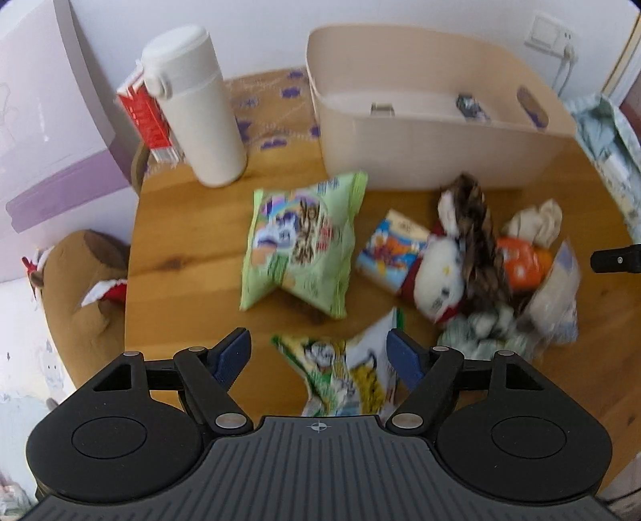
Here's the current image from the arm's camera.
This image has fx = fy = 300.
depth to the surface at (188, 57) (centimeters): 17
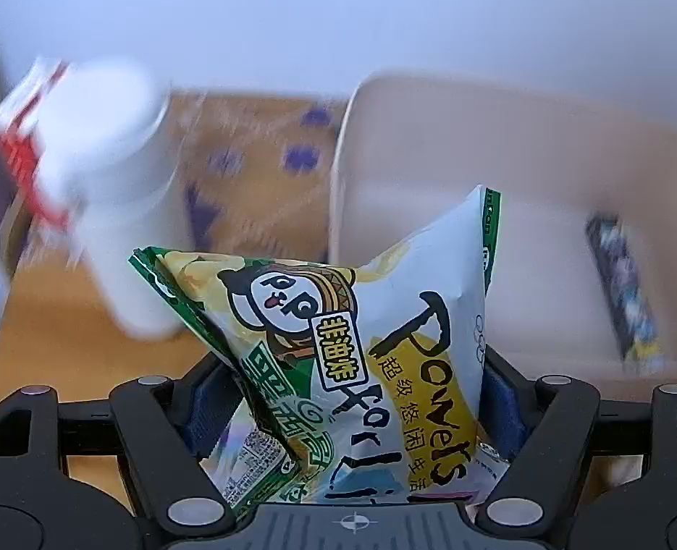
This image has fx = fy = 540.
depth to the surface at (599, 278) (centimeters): 40
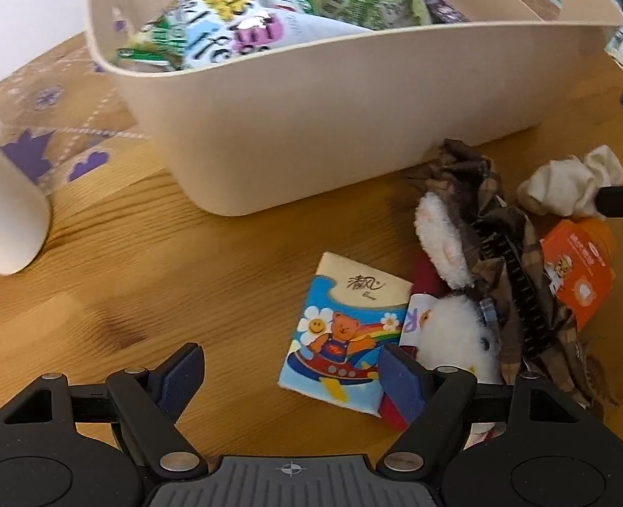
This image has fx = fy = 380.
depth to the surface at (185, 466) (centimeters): 6
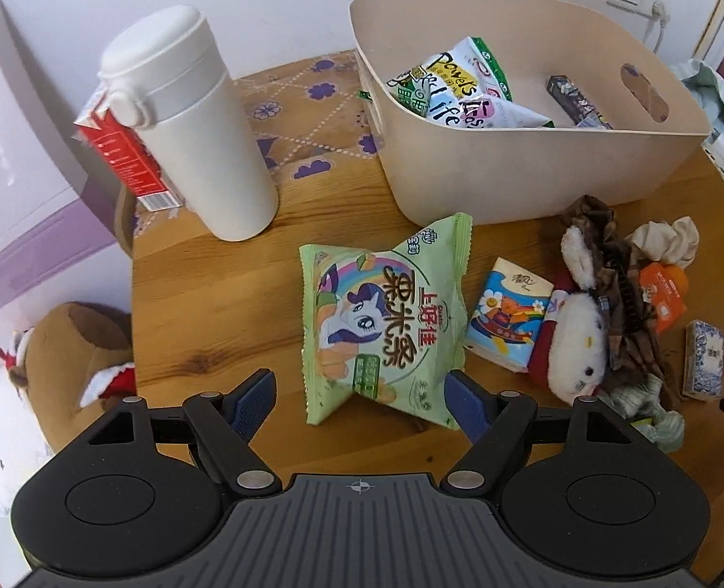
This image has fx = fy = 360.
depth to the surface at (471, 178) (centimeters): 19
